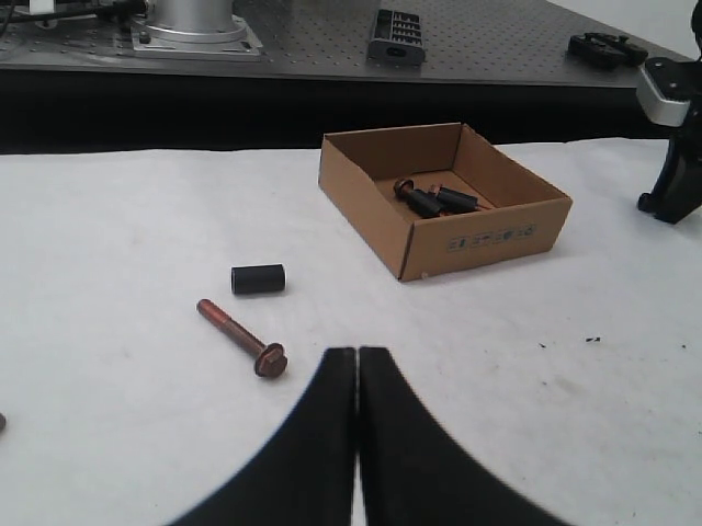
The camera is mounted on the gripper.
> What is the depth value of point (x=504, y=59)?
0.722 m
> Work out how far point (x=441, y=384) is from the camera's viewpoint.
0.310 m
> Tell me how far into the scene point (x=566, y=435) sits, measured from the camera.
0.293 m
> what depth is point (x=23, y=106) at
0.490 m
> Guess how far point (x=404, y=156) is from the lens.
0.508 m
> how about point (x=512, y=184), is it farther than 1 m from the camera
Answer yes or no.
No
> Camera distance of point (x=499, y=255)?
0.417 m
